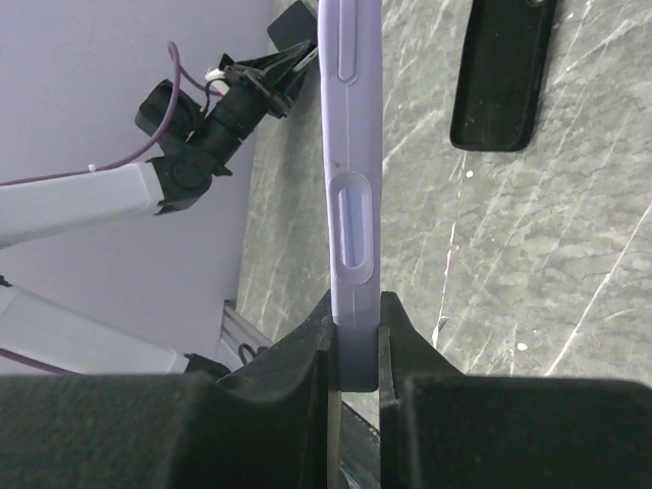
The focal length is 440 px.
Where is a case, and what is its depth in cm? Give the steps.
Pixel: (348, 153)
Edge pixels: (326, 196), (380, 196)
Size in pixels = 380 − 326 = 54 px
True size ≈ 1.2 cm
Distance = focal length × true size / size in pixels = 440 × 1.2 / 54 = 9.8 cm
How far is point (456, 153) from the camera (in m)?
0.378
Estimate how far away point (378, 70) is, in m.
0.089
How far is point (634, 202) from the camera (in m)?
0.258
